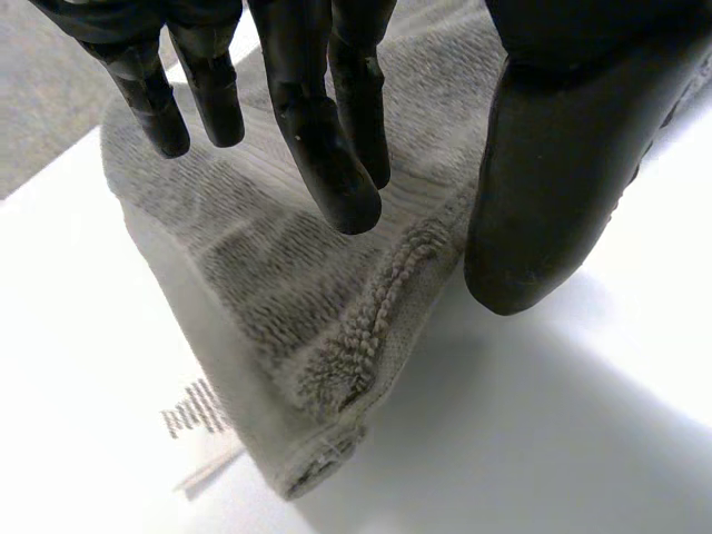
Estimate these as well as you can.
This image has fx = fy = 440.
Prompt: What's the length of the vector from the point at (41, 121) to the point at (29, 120)? I need it in centimetres. Return JSON.
Response: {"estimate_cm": 1.3}

Prompt: Estimate the camera's range to the point at (90, 139). I need it in centimetres. Return JSON.
Response: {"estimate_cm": 57.0}

Prompt: Could you work out the distance between the point at (90, 139) and the point at (27, 37)? I need it in centimetres. Return JSON.
Response: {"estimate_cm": 13.5}

Prompt: Find the depth of the point at (41, 121). I need it in centimetres. Return JSON.
Response: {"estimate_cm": 57.9}

Prompt: How far does the point at (29, 120) lie from the point of view of this shot? I need it in centimetres. Return JSON.
Response: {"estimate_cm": 57.2}

